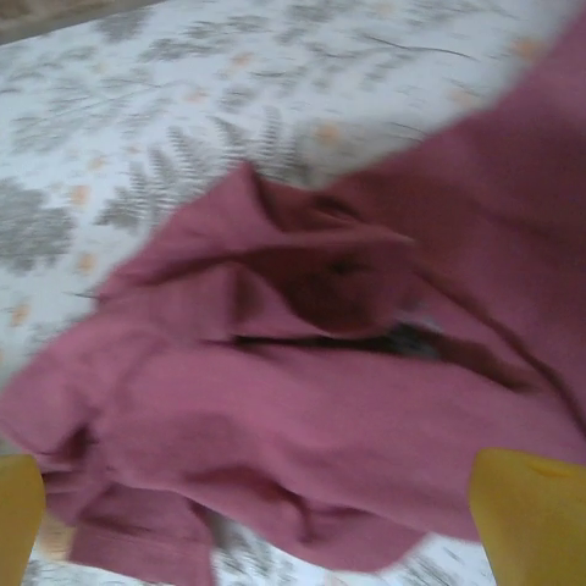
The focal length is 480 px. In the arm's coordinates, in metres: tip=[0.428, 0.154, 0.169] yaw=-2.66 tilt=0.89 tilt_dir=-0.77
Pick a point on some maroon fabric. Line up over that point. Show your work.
Maroon fabric: at (224, 385)
Going straight down, the gripper lands at: (365, 479)
Gap right in the image ~ -0.055 m
Gap up in the image ~ 0.041 m
Image right, in the arm's axes = (cos(yaw), sin(yaw)) = (cos(-2.66), sin(-2.66)) = (-0.886, -0.463)
Image up, in the arm's axes = (-sin(yaw), cos(yaw)) = (0.463, -0.886)
Move = gap right * image right + gap up * image up = -0.055 * (-0.886, -0.463) + 0.041 * (0.463, -0.886) = (0.068, -0.011) m
New position = tip + move = (0.428, 0.154) + (0.068, -0.011) = (0.496, 0.143) m
Length of the move = sqrt(0.068**2 + (-0.011)**2) = 0.069 m
Lined up before moving (within 0.02 m)? 0.069 >= 0.02, so no
